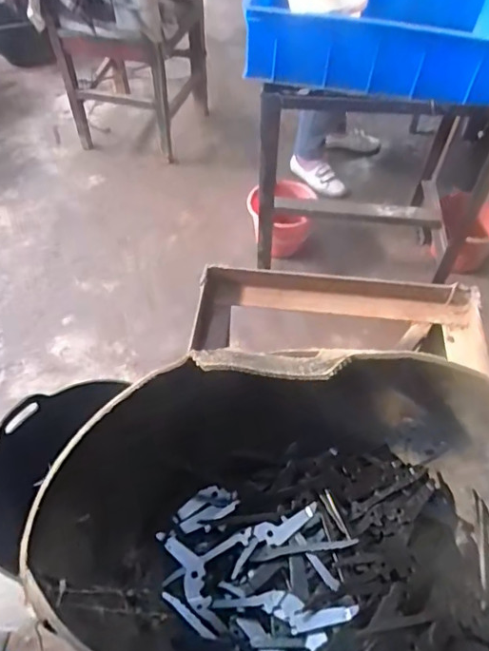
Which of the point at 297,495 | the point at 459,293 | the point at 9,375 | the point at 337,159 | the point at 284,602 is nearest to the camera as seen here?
the point at 284,602

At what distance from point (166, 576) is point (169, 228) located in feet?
4.816

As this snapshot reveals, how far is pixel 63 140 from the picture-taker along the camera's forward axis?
88.12 inches

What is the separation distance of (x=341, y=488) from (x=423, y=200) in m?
1.342

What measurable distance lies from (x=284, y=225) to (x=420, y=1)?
66.3 cm

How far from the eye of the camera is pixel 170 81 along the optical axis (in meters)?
2.185

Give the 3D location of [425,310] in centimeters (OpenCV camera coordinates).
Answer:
(25.0, -2.2, 73.1)

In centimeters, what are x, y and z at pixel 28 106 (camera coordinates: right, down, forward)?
(-105.9, -107.2, 256.6)

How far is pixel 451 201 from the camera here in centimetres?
166.4

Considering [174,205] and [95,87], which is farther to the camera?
[95,87]

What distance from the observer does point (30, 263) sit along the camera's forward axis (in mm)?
1758

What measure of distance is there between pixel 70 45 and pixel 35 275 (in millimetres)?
933

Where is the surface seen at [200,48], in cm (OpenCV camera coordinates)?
(-17.3, -108.6, 203.5)

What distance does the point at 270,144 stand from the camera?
3.909ft

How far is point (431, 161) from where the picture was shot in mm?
1623

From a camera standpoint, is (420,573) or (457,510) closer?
(420,573)

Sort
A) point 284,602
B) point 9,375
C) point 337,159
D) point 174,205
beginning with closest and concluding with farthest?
point 284,602 < point 9,375 < point 174,205 < point 337,159

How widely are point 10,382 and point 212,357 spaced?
3.751 feet

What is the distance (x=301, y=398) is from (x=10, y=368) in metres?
1.149

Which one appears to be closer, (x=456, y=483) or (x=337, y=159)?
(x=456, y=483)

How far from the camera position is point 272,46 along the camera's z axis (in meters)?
0.992

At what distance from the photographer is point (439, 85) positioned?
1.011 metres

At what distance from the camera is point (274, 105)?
3.599ft
